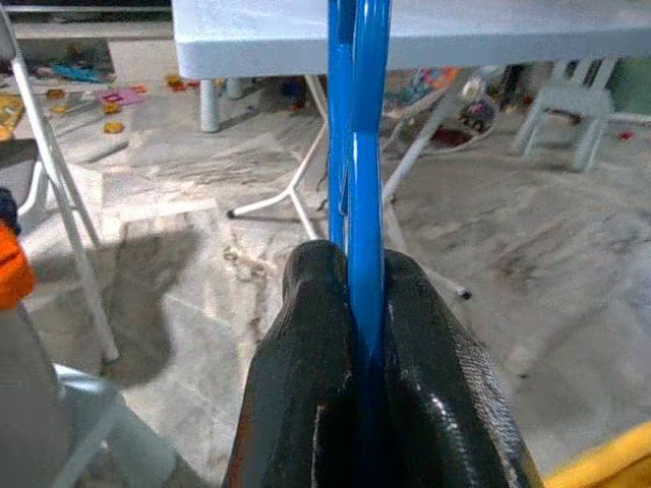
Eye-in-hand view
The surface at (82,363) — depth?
about 881 mm
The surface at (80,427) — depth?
about 543 mm
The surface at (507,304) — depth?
about 1111 mm
